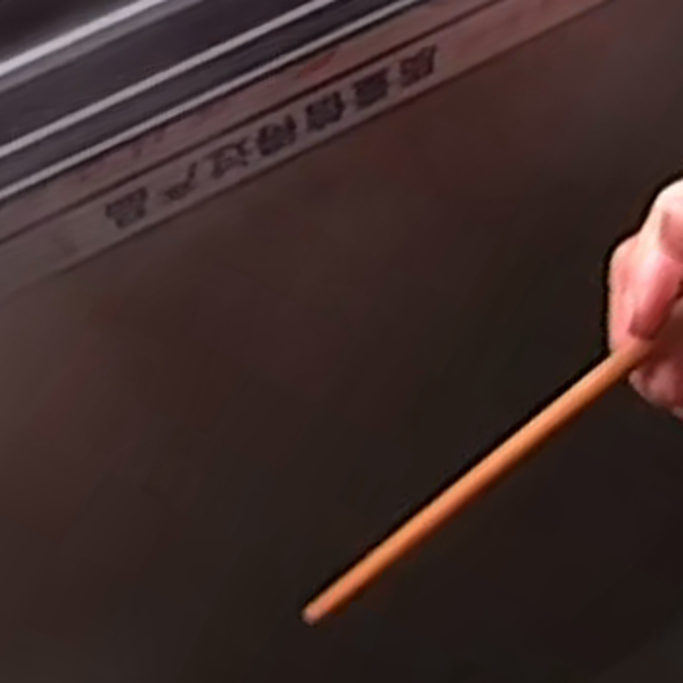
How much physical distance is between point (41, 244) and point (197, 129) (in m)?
0.052

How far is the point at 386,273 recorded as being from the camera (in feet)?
4.286

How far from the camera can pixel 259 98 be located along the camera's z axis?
0.407m

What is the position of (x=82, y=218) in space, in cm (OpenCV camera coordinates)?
(-7.0, -3.3, 40.7)

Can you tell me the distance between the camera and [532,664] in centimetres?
135.2

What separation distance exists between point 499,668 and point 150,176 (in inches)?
40.32

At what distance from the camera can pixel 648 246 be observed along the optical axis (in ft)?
1.254

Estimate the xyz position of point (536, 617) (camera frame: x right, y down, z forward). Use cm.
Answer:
(17.2, 24.3, 134.5)

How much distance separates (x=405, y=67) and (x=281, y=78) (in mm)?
42

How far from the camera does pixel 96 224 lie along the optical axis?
0.409 meters

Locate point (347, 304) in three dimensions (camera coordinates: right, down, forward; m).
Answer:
(0.005, -0.032, 1.308)

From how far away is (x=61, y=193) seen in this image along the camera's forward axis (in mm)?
401

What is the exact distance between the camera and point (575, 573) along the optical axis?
1.335m

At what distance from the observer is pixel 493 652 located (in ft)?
4.452

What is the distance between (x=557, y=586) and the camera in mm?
1348
